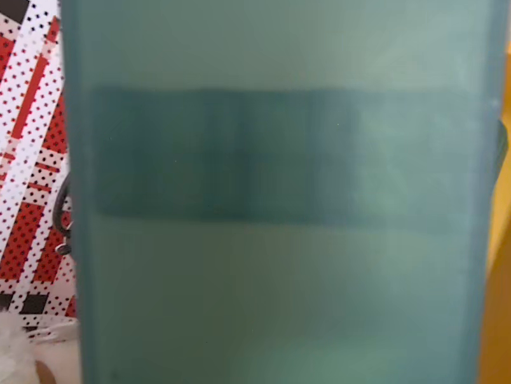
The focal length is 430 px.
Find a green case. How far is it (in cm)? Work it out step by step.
Location: (280, 223)
Edge pixels: (74, 217), (489, 217)
Span in pixels = 489 - 74 = 415 px
Real span ≈ 6.8 cm
Depth = focal length × real span / span in pixels = 430 × 6.8 / 415 = 7.0 cm
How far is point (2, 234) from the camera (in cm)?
36.7
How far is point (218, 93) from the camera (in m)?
0.067
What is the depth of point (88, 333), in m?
0.075
